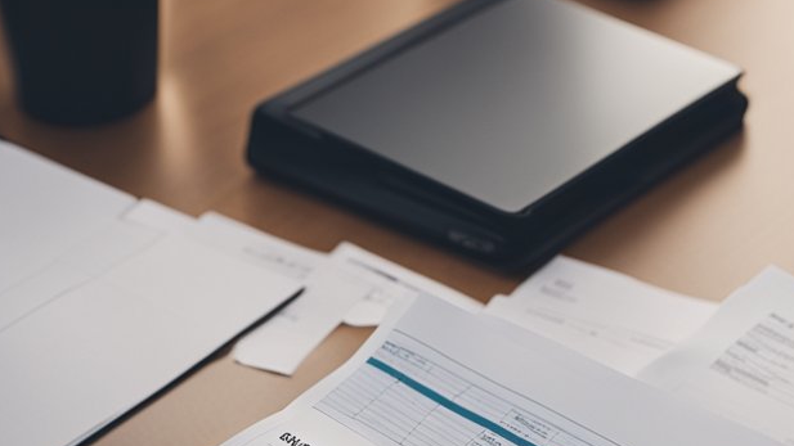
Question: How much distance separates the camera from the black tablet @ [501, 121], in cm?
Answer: 90.1

